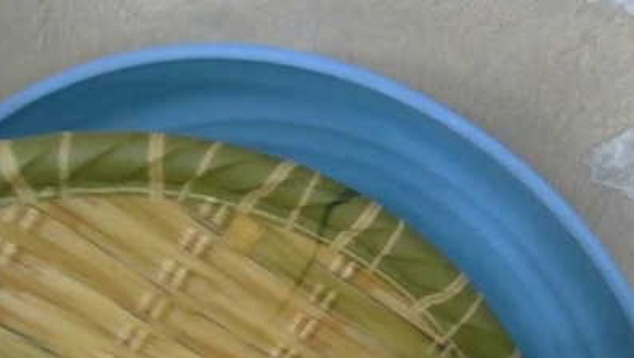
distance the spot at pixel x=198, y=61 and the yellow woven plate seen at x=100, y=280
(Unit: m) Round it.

0.05 metres

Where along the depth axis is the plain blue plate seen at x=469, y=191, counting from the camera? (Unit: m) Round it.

0.14 metres

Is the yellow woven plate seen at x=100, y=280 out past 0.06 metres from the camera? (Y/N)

Y

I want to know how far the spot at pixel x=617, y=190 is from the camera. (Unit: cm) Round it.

15 centimetres

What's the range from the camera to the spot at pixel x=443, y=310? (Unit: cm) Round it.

13 centimetres

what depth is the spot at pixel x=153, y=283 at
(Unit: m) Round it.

0.14 metres

